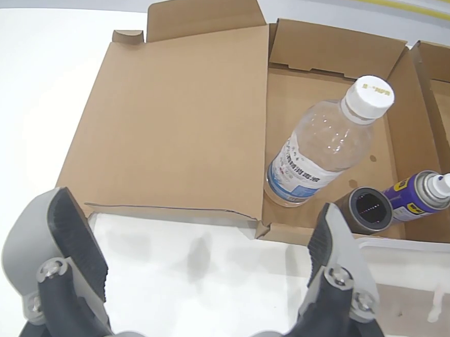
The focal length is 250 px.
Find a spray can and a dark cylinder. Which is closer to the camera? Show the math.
Spray can: at (425, 194), depth ≈ 23.4 cm
Dark cylinder: at (365, 209), depth ≈ 27.2 cm
Compare the depths: 23.4 < 27.2
Closer to the camera: spray can
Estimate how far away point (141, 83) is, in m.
0.376
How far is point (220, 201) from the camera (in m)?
0.274
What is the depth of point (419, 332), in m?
0.273
